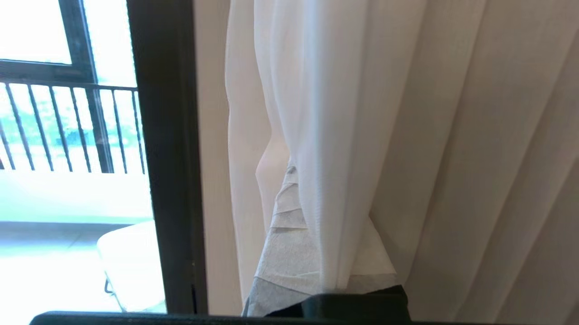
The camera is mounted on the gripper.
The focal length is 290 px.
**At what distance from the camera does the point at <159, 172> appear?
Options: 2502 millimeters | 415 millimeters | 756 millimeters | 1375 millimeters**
415 millimeters

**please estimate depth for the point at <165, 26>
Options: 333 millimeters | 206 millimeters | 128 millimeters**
333 millimeters

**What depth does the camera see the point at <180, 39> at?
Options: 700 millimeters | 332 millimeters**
332 millimeters

